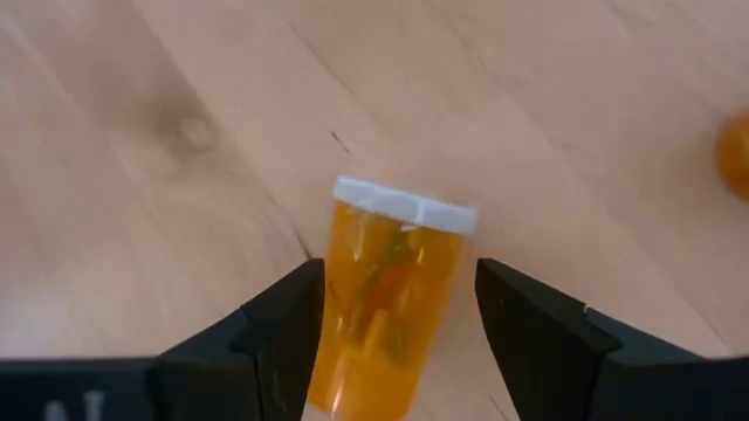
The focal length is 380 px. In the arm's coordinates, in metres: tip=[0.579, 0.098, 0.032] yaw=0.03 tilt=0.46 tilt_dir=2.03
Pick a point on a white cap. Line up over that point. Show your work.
White cap: at (402, 205)
Going straight down, the gripper lands at: (415, 271)
Gap right in the image ≈ -0.003 m
Gap up in the image ≈ 0.020 m
Image right, in the arm's axes = (cos(yaw), sin(yaw)) = (cos(0.03), sin(0.03)) = (1.000, 0.030)
Image up, in the arm's axes = (-sin(yaw), cos(yaw)) = (-0.030, 1.000)
Move = gap right × image right + gap up × image up = -0.003 × (1.000, 0.030) + 0.020 × (-0.030, 1.000) = (-0.004, 0.020) m
Target = tip + move = (0.579, 0.098) + (-0.004, 0.020) = (0.575, 0.118) m
Distance to move = √((-0.004)² + 0.020²) = 0.02040 m
Lined up before moving (within 0.02 m)? 0.02040 ≥ 0.02, so no
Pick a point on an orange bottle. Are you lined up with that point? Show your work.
Orange bottle: at (399, 229)
Going straight down, the gripper lands at: (415, 271)
Gap right in the image ≈ -0.005 m
Gap up in the image ≈ 0.013 m
Image right, in the arm's axes = (cos(yaw), sin(yaw)) = (cos(0.03), sin(0.03)) = (1.000, 0.030)
Image up, in the arm's axes = (-sin(yaw), cos(yaw)) = (-0.030, 1.000)
Move = gap right × image right + gap up × image up = -0.005 × (1.000, 0.030) + 0.013 × (-0.030, 1.000) = (-0.005, 0.013) m
Target = tip + move = (0.579, 0.098) + (-0.005, 0.013) = (0.574, 0.111) m
Distance to move = √((-0.005)² + 0.013²) = 0.014 m
Lined up (within 0.02 m)? 0.014 < 0.02, so yes
